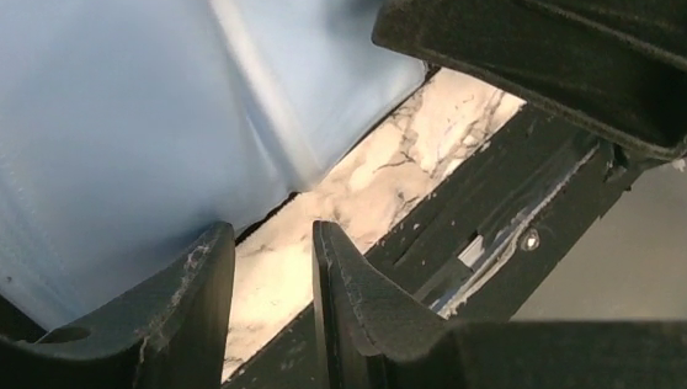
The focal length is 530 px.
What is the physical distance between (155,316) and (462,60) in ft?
0.33

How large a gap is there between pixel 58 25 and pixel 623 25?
0.12 metres

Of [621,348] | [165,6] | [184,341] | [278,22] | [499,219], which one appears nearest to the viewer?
[621,348]

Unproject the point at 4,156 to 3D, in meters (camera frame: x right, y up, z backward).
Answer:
(-0.070, 0.008, -0.104)

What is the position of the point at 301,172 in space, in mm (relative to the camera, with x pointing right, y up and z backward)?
(-13, 7, -162)

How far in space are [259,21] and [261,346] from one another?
111 millimetres

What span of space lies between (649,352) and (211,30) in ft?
0.37

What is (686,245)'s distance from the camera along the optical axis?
500 millimetres

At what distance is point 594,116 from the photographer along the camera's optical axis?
0.445 ft

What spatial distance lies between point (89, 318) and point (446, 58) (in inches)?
4.12

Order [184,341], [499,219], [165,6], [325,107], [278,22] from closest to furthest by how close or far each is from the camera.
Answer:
[184,341], [165,6], [278,22], [325,107], [499,219]

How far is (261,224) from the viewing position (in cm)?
16.6

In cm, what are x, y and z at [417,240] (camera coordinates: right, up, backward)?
(3.0, -1.9, -22.7)

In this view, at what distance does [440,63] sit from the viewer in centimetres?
14.2

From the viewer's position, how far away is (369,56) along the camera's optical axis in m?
0.16

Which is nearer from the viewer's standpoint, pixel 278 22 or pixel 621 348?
pixel 621 348

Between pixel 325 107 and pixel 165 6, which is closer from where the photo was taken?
pixel 165 6

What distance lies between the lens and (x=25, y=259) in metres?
0.12

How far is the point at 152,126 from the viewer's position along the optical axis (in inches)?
4.86

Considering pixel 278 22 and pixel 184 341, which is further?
pixel 278 22

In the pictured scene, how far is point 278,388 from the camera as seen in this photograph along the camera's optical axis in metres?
0.20

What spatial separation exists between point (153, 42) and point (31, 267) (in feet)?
0.19

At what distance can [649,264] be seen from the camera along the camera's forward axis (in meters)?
0.45
